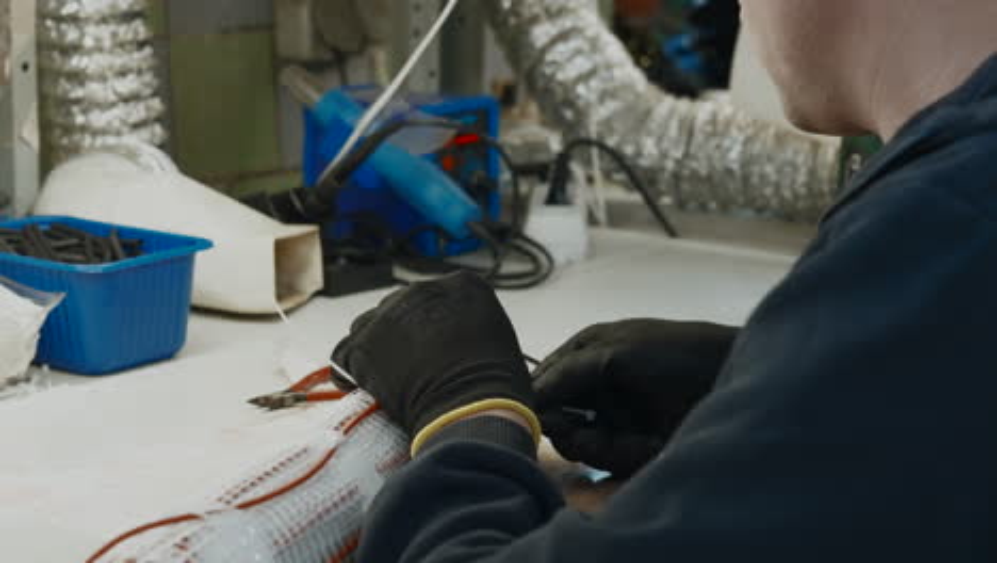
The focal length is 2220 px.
Measure the power cord located at (620, 165) to the black glove located at (627, 389), straight line. Answer in meters. Roughly is fine. Leave out the unit.
0.9
0.2 m: is the black glove located at (627, 389) wider than that? (yes/no)
No
What's the camera's distance to the power cord located at (620, 165) in meters? Roughly is fine. Leave out the unit.
2.6
Please tell me the depth of the black glove located at (627, 389) as seen from the camera. Answer in meters. Roughly is fine. Leave out the unit.
1.7
